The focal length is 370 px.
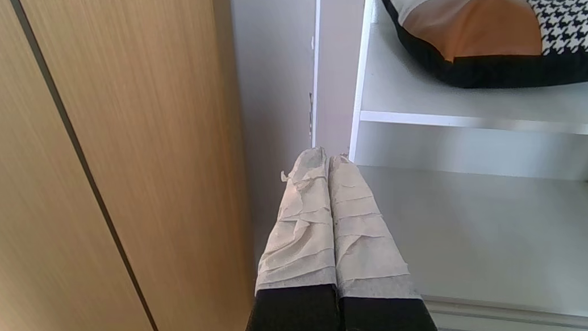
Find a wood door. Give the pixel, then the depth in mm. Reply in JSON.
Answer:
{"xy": [67, 156], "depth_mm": 338}

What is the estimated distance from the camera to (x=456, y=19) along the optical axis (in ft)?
1.972

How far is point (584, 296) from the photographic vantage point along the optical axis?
85.6cm

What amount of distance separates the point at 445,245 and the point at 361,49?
2.396 feet

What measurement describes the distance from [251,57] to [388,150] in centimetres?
85.4

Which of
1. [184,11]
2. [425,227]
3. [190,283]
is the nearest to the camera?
[184,11]

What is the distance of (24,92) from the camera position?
0.301 meters

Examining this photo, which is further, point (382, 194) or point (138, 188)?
point (382, 194)

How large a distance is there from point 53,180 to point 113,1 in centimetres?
18.2

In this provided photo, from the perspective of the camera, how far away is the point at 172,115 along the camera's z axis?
35.3 centimetres

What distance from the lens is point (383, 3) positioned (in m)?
0.884

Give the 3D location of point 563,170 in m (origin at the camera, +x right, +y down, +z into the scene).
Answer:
(0.852, 0.018, 1.177)

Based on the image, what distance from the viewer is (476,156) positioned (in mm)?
1181

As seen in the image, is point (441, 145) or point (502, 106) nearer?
point (502, 106)

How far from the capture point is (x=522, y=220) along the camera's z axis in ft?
3.428

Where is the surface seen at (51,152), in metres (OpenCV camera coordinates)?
(-0.223, -0.012, 0.334)

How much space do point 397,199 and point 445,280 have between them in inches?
11.42

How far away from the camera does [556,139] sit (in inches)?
43.90
